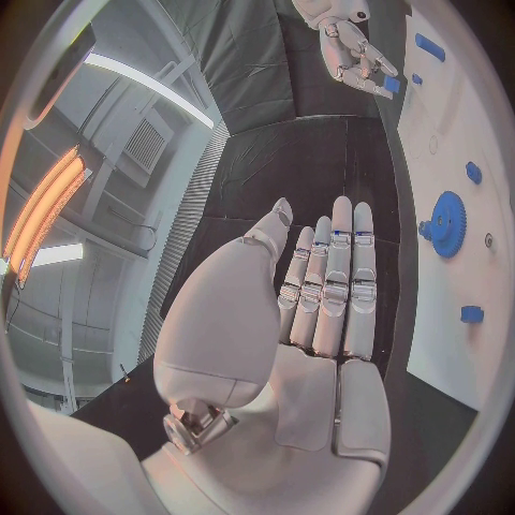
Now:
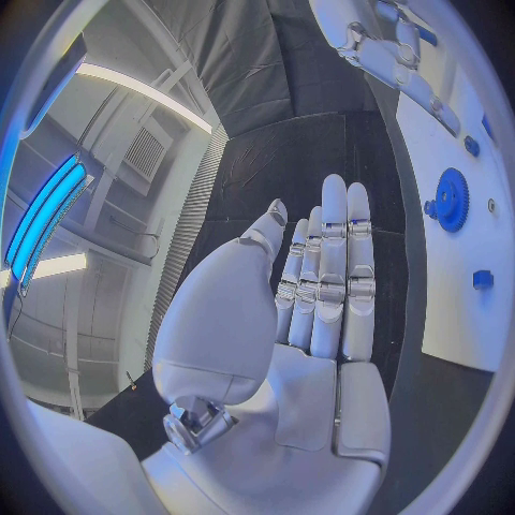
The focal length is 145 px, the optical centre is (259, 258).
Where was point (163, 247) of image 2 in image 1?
[160, 240]
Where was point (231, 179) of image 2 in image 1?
[230, 177]
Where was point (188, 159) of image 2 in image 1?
[188, 153]
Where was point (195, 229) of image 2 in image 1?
[193, 224]
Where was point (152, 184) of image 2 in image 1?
[152, 176]
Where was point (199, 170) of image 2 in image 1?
[198, 164]
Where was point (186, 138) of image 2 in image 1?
[187, 132]
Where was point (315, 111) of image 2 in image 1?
[318, 113]
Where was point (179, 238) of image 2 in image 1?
[177, 233]
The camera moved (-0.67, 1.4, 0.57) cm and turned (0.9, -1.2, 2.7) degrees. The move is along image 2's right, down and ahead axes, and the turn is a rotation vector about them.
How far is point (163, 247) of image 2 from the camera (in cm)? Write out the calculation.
In image 1: (160, 240)
Lens distortion: too large to triangulate
Estimated depth ≈ 133.6 cm
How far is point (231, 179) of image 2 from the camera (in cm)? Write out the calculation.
In image 1: (230, 177)
Lens distortion: too large to triangulate
Estimated depth ≈ 108.2 cm
